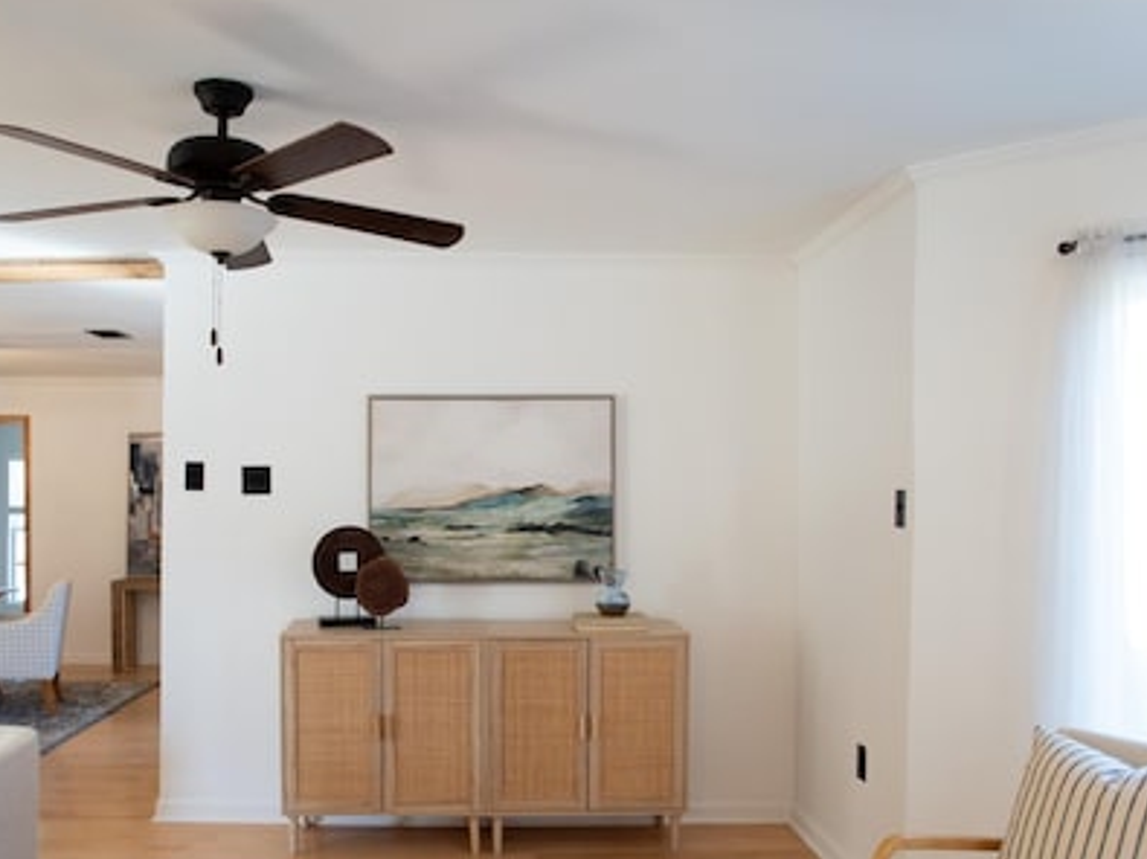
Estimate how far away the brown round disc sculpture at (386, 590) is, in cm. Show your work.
Opposite edges: (362, 565), (398, 612)
Physical size ~ 24.4 cm
Size in pixels = sqrt((398 - 362)**2 + (612 - 565)**2) = 59 px
Focal length ~ 960 px
Depth = focal length * physical size / size in pixels = 960 * 24.4 / 59 = 397.0 cm
